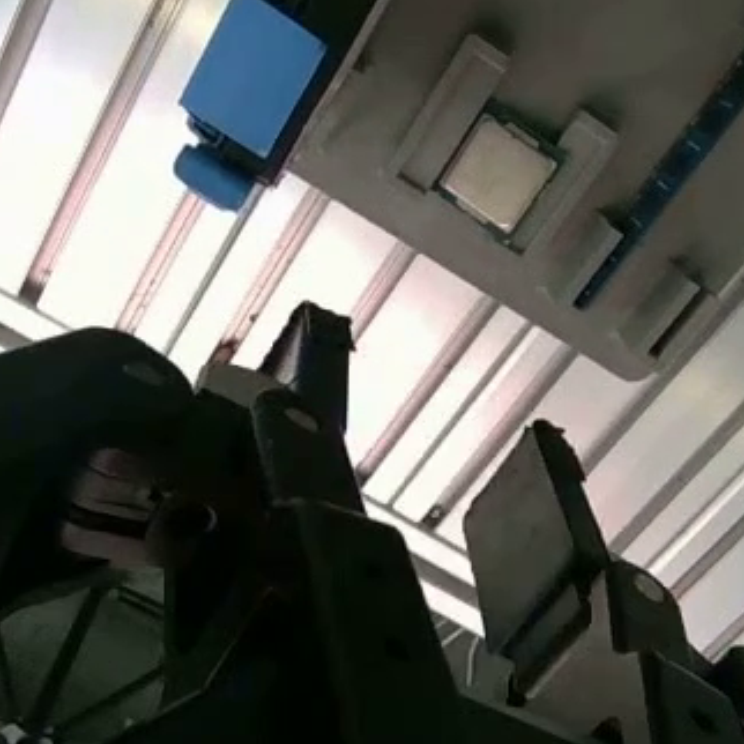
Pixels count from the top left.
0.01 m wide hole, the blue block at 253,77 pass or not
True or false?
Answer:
False
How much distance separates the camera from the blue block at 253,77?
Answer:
0.183 m
